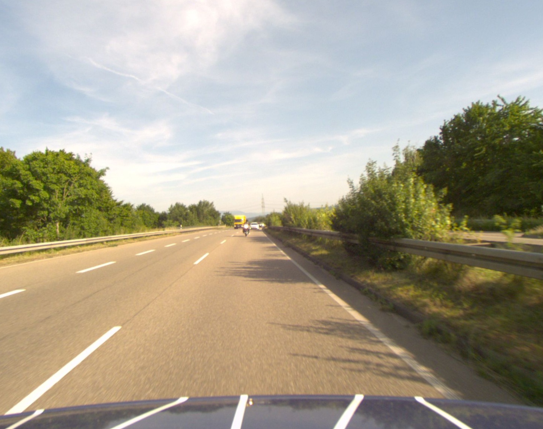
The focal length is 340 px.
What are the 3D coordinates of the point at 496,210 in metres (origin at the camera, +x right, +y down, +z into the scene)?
(21.24, -0.33, 34.60)

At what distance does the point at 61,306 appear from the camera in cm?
676

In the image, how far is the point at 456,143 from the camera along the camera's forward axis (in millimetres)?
37369

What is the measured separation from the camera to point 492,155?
35.7 m

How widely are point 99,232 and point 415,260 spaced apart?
2498cm

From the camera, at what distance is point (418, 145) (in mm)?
50376

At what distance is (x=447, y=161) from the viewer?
4153 centimetres

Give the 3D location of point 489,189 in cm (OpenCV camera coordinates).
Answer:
(2144, -241, 3598)

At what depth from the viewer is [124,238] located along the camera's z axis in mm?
28429

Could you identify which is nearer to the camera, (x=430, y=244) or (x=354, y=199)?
(x=430, y=244)

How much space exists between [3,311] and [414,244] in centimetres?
852

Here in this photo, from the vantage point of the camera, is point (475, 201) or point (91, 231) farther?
point (475, 201)

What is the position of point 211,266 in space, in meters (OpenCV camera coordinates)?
(-2.35, 1.97, 12.68)

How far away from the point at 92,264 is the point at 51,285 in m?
5.05

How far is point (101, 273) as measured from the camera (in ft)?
37.3

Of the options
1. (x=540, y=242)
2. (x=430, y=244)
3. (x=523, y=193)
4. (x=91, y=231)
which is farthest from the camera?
(x=523, y=193)

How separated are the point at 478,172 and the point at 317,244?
28494mm

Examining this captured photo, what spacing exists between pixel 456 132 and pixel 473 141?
3.29m

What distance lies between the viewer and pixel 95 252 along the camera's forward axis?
2014 centimetres

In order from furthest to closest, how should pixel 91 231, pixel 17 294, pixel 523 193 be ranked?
pixel 523 193
pixel 91 231
pixel 17 294

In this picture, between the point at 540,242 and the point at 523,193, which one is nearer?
the point at 540,242

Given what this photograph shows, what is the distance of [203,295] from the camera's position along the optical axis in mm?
7657

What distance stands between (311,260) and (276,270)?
198 cm
